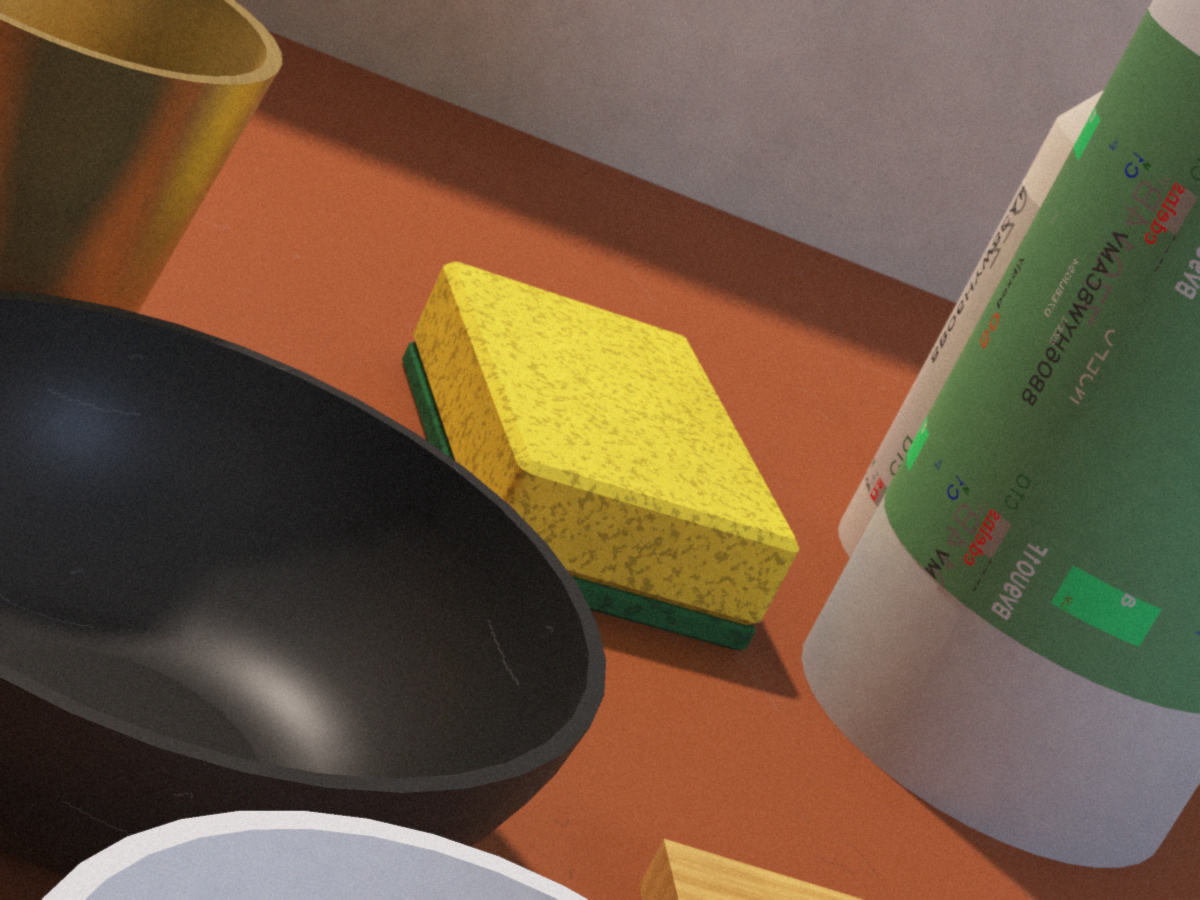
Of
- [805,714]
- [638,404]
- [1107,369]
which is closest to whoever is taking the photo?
[1107,369]

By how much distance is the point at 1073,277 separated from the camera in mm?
478

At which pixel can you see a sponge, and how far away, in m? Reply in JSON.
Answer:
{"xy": [603, 452], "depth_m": 0.514}

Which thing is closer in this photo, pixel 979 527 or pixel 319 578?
pixel 319 578

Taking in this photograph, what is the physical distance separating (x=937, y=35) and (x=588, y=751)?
1.319ft

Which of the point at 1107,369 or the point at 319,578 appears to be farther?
the point at 1107,369

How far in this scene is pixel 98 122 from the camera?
0.419 m

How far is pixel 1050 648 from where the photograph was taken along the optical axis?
48.6cm

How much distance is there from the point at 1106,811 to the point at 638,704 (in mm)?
99

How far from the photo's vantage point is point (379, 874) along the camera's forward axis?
26.6 cm

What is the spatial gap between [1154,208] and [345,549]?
0.164 m

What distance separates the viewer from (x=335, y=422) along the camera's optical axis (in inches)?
17.06

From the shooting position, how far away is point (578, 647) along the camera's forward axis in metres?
0.392

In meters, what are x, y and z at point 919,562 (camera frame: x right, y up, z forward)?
(0.065, -0.023, 0.501)

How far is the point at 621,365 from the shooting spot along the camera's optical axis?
0.564 m

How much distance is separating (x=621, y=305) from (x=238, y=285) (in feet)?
0.457

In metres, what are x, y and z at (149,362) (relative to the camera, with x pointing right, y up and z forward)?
(-0.078, 0.015, 0.428)

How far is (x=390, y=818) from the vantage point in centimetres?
33.2
